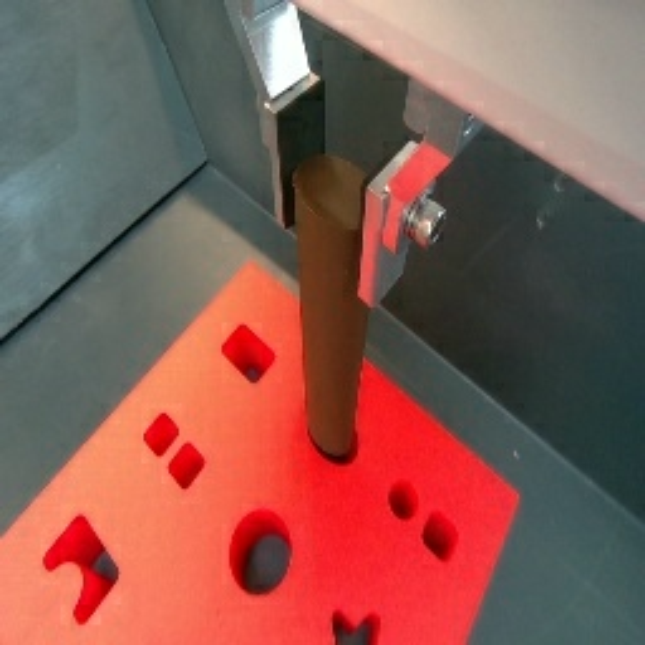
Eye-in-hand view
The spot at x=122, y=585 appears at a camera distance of 8.4 inches.
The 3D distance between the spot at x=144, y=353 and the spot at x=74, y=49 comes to 9.3 inches.
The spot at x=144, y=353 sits 13.1 inches from the camera.
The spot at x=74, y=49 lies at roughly 14.6 inches from the camera.
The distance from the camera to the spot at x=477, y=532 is 9.0 inches.
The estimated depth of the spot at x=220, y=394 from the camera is 10.4 inches.
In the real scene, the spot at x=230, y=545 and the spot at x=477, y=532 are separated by 5.7 inches, point to point.
